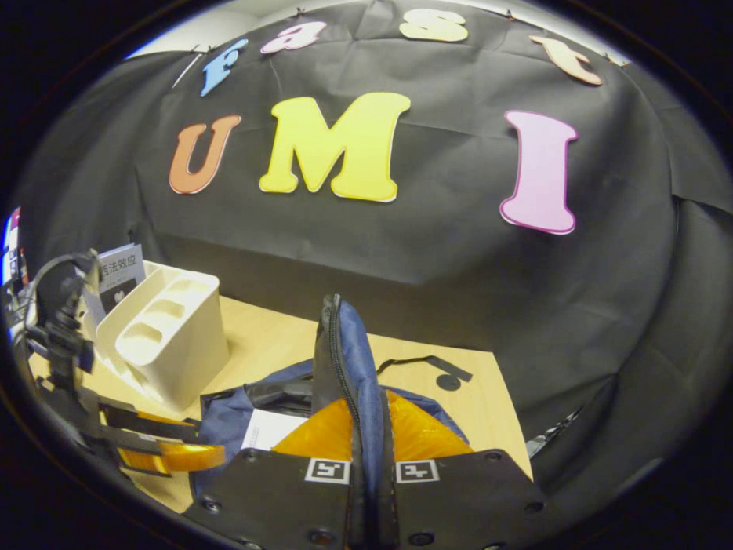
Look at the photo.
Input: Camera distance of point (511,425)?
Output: Approximately 350 millimetres
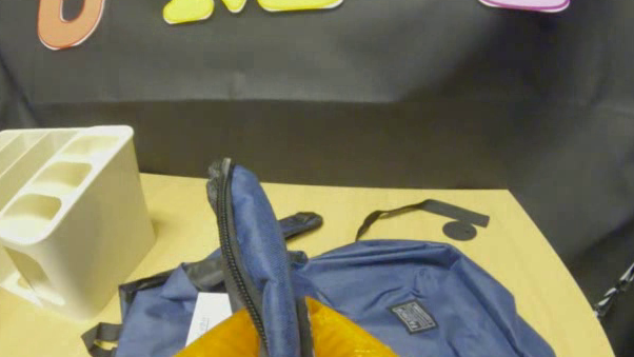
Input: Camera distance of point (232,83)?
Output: Approximately 581 millimetres
